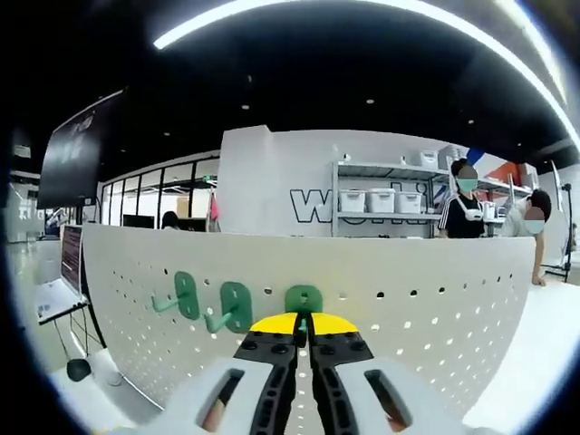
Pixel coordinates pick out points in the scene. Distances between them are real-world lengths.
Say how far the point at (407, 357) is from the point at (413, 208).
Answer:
Approximately 2.20 m.
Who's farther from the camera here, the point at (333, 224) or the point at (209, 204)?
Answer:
I think the point at (209, 204).
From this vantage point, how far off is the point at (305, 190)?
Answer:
2.60 m from the camera.
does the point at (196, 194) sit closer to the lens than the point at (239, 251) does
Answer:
no
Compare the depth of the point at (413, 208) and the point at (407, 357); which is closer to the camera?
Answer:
Going with the point at (407, 357).
